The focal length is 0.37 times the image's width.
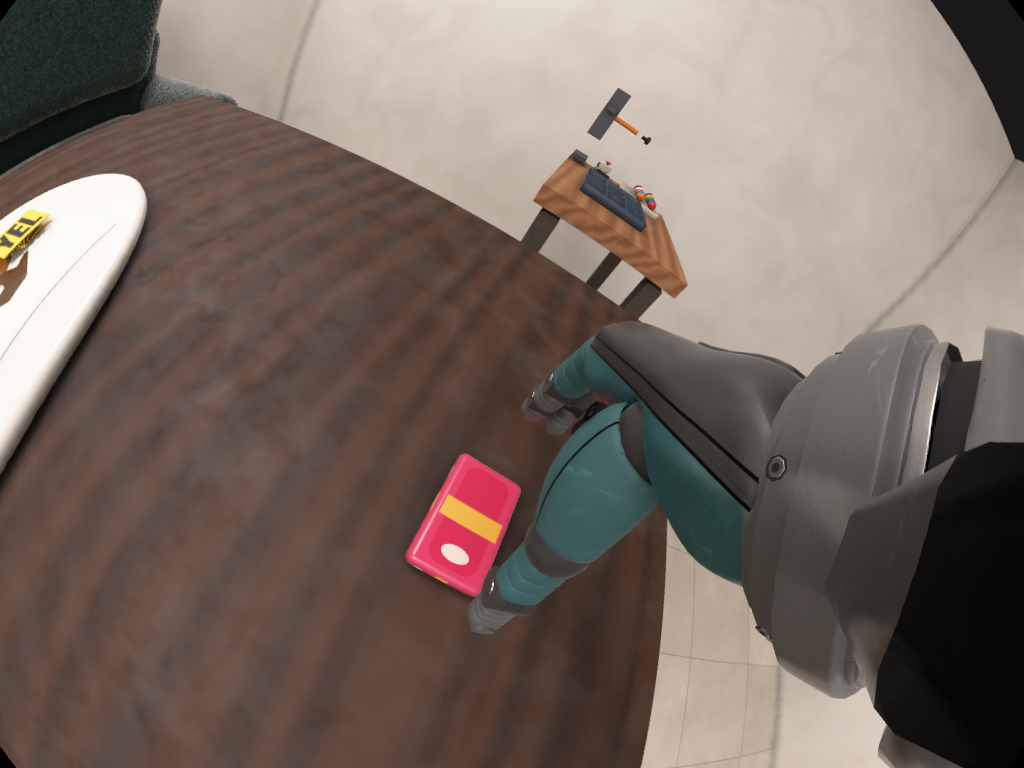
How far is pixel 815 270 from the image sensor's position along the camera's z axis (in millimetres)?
1574

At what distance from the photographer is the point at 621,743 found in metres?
0.18

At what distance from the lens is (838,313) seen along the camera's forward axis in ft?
5.47

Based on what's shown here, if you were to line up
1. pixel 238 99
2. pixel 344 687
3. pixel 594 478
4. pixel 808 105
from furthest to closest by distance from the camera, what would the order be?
pixel 238 99
pixel 808 105
pixel 344 687
pixel 594 478

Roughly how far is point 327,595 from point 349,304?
0.801ft

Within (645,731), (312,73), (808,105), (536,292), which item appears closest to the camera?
(645,731)

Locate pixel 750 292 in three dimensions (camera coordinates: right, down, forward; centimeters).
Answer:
(134.7, -51.7, 180.0)

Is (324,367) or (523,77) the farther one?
(523,77)

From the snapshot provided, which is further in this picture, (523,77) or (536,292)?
(523,77)

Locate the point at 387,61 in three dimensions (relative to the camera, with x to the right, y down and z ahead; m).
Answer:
(-0.656, -1.699, 1.403)

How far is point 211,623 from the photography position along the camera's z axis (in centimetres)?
13.1

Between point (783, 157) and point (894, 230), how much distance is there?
869 mm

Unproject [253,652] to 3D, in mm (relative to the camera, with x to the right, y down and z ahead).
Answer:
(-142, 147, 135)

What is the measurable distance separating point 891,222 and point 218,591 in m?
2.71

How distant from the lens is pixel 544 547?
0.337 feet

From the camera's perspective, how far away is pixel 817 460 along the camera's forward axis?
0.04 metres

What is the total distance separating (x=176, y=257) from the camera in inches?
9.54

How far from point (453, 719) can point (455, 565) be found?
104 millimetres

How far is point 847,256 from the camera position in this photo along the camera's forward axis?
4.732ft

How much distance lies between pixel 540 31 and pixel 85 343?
196.5 cm

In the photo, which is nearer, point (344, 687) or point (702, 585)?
point (344, 687)

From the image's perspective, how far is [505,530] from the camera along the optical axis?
0.831 feet

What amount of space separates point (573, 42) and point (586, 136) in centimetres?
49.1
